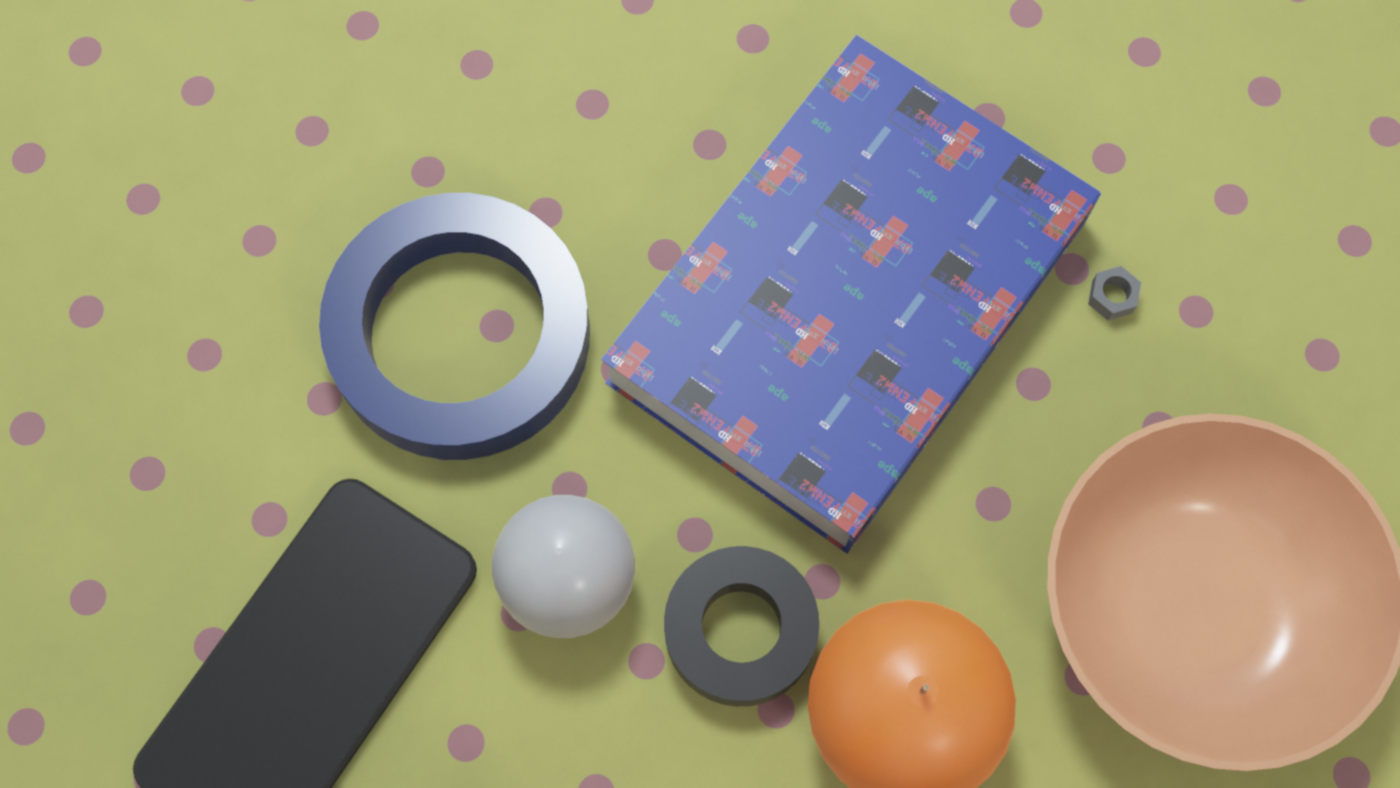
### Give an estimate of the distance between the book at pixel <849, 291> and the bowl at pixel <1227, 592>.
198 mm.

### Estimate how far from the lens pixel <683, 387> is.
725 mm.

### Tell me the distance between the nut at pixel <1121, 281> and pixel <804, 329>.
145 mm.

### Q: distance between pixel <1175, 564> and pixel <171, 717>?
411 mm.

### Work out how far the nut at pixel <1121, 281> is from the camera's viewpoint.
768 mm.

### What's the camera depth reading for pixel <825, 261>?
741 mm.

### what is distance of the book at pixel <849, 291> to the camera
737 mm.

